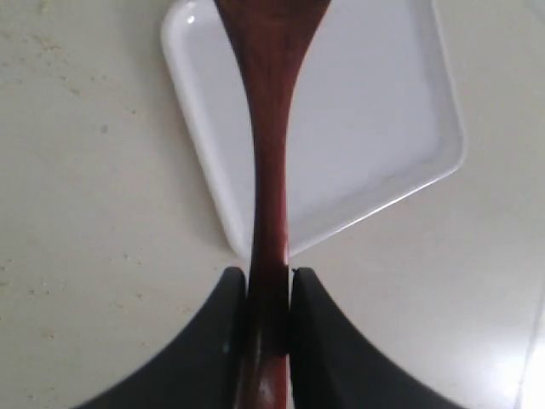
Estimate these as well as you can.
- In terms of distance to the camera, which is greater: pixel (330, 218) or pixel (438, 377)?
- I think pixel (438, 377).
- What distance separates the tray at (375, 128) from the camera? Use meters.
- Its depth is about 0.367 m.
- How much distance separates the camera from pixel (167, 174)? Use meters.
- I'd estimate 0.279 m.
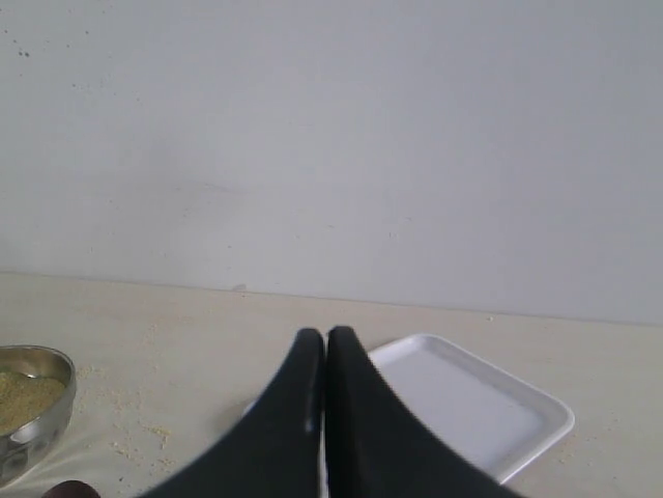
- In terms of distance to the camera, which is greater: the tray at (466, 398) or the steel bowl at (41, 416)?
- I think the tray.
- What distance separates pixel (230, 407) from the camera? Use meters.
- Its depth is about 0.487 m.
- How much distance separates the camera from pixel (253, 310)? Use meters.
- I'd estimate 0.680 m.
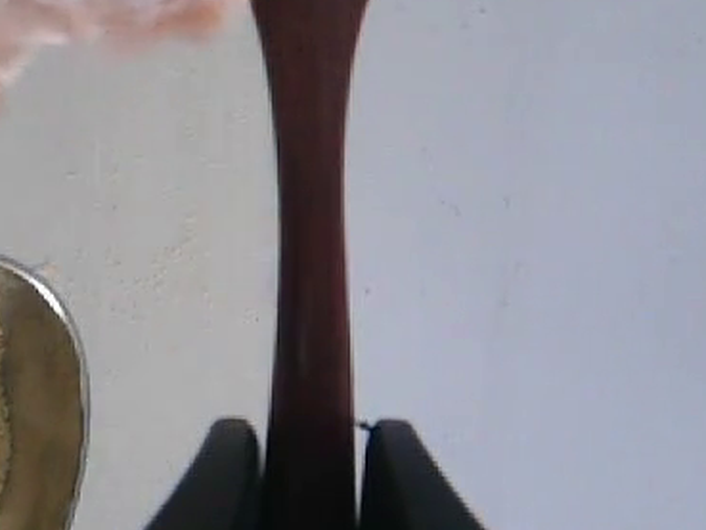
- In terms of distance to the camera, which is greater: pixel (274, 12) or the steel bowl at (54, 395)?
- I think the steel bowl at (54, 395).
- What distance separates pixel (551, 52) from the camera? Use meters.
- Its depth is about 0.488 m.
- How much distance separates the camera from pixel (102, 132)? Use meters.
- I'd estimate 0.397 m.
